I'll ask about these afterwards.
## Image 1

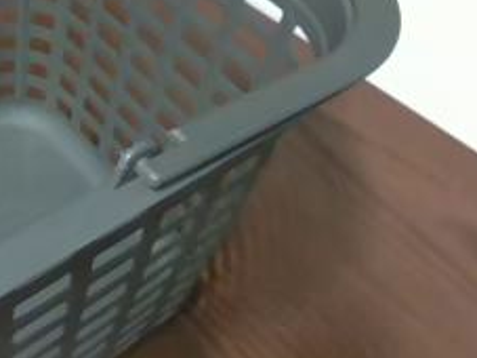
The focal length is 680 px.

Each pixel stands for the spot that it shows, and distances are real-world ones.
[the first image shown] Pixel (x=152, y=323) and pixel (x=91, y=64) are 0.19 m apart.
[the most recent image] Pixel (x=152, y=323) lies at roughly 0.44 m from the camera.
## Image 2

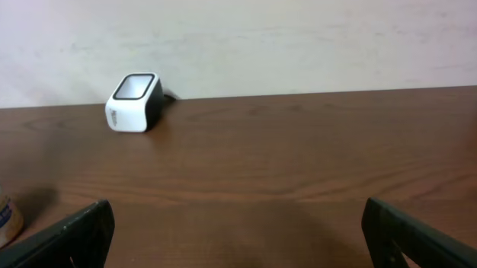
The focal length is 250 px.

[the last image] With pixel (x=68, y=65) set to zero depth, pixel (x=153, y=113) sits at -0.09 m.
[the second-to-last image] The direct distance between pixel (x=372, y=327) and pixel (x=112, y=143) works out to 0.24 m.
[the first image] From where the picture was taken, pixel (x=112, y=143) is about 0.51 m away.
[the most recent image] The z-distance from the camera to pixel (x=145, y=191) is 0.34 m.
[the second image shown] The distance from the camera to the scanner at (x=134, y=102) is 0.46 m.
